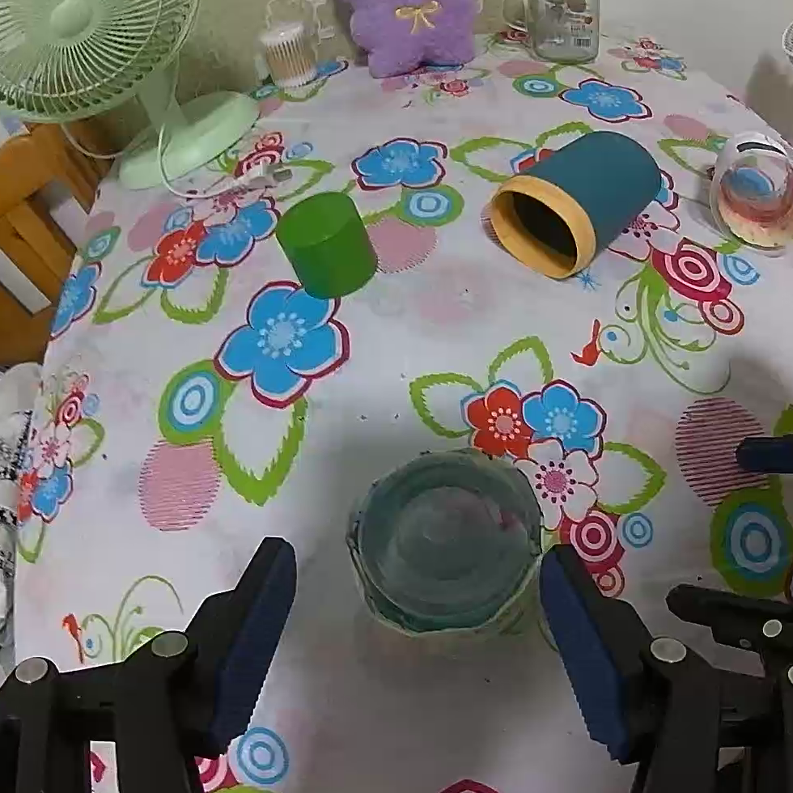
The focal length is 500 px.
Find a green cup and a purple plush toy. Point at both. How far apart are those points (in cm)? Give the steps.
Green cup: pixel (325, 243), depth: about 26.3 cm
Purple plush toy: pixel (433, 23), depth: about 39.6 cm
Gap in the image plane: about 31.9 cm
Depth gap = 39.6 - 26.3 = 13.3 cm
Distance = sqrt(gap in the image plane^2 + depth gap^2) = sqrt(31.9^2 + 13.3^2) = 34.6 cm
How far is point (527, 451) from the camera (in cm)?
23.6
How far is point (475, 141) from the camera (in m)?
0.363
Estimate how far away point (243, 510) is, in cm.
24.4
